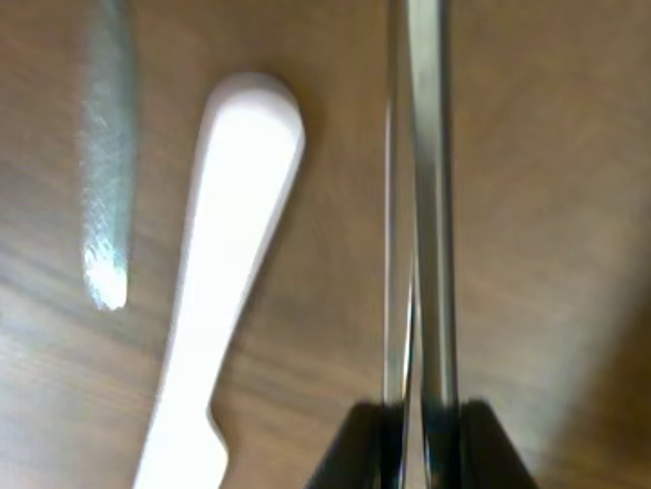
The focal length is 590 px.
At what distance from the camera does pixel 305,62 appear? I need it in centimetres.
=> Approx. 14 cm.
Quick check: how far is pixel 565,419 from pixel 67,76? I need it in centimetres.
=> Approx. 16 cm.
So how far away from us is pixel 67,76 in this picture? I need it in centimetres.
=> Approx. 16 cm.
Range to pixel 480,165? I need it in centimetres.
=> Approx. 14 cm.
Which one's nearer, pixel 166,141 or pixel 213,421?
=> Pixel 166,141.
